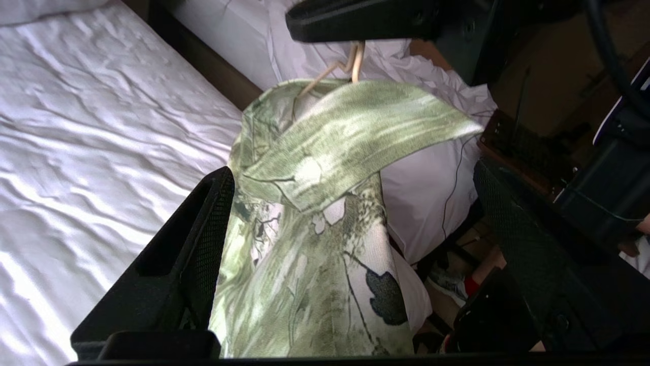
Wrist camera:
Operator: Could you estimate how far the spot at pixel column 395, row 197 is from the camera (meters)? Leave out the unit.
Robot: 1.249
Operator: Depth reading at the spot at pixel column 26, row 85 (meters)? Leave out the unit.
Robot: 0.603
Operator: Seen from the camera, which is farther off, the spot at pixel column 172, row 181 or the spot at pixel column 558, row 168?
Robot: spot at pixel column 558, row 168
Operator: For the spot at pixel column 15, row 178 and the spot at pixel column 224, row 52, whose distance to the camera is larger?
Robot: spot at pixel column 224, row 52
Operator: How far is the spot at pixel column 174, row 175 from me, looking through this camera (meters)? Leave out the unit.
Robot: 0.598
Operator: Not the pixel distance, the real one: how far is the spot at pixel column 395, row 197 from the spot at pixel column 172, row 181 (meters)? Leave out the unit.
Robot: 0.858
